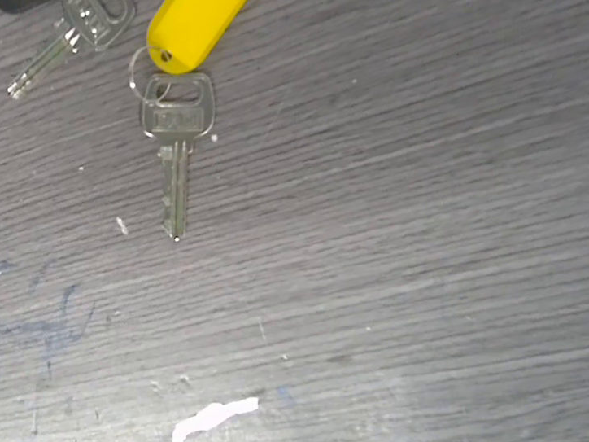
What's the z-distance of point (83, 39) from the camera, in cm? Number only. 18.3
For the log: distance between point (20, 40) and point (377, 341), in cm? Number only. 15.8
I want to know how far point (119, 345) is from the camera. Report lengths in cm. Number only. 19.5
How far back from the lens is point (20, 40), in cm? Number only. 18.1
